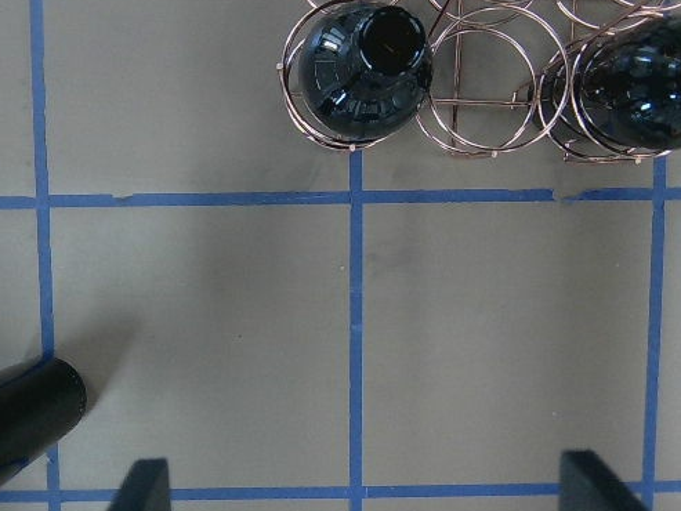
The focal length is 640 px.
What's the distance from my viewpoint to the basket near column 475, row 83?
Its depth is about 19.4 inches.

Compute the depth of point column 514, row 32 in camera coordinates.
Its depth is about 19.3 inches.

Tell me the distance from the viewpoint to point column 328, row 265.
19.9 inches or so.

